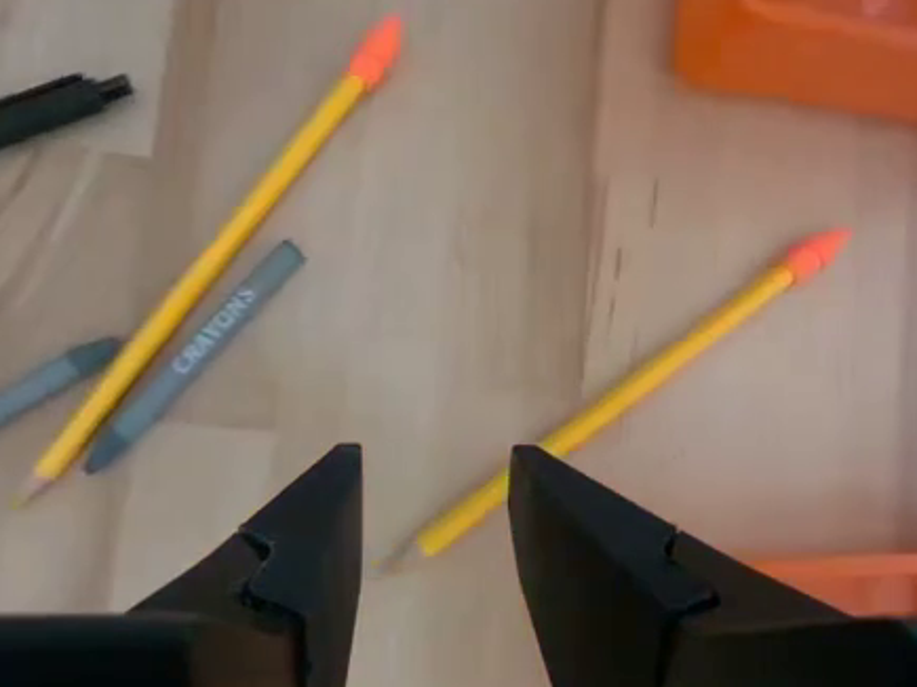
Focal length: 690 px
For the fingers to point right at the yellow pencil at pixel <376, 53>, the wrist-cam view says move up.
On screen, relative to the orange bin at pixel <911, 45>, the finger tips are lower.
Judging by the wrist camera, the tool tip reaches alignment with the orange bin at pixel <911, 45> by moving up.
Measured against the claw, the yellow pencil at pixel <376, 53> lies left.
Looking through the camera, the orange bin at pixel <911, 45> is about 17.6 cm away.
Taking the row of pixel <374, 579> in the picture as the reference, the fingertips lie above it.
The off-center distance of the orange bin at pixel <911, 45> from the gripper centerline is 12.7 cm to the right.
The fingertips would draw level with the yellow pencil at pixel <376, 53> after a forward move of 13.4 cm.
